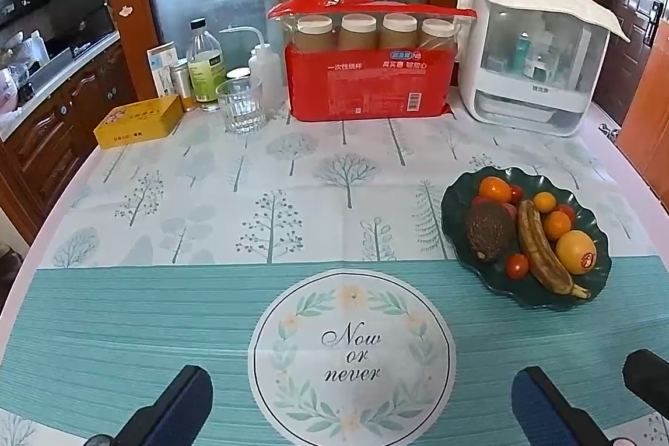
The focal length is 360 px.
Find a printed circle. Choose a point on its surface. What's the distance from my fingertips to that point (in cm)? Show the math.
Where the fingertips would meet: at (357, 361), depth ≈ 13.1 cm
Printed circle: at (351, 361), depth ≈ 34.1 cm
Forward = object depth - fingertip depth = 34.1 - 13.1 = 21.0 cm
Right of the fingertips ≈ -0.5 cm
Down from the fingertips ≈ 5.6 cm
Distance = sqrt(forward^2 + right^2 + down^2) = sqrt(21.0^2 + (-0.5)^2 + 5.6^2) = 21.7 cm
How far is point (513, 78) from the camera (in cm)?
52.1
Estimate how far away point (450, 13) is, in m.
0.46
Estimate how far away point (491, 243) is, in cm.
38.0
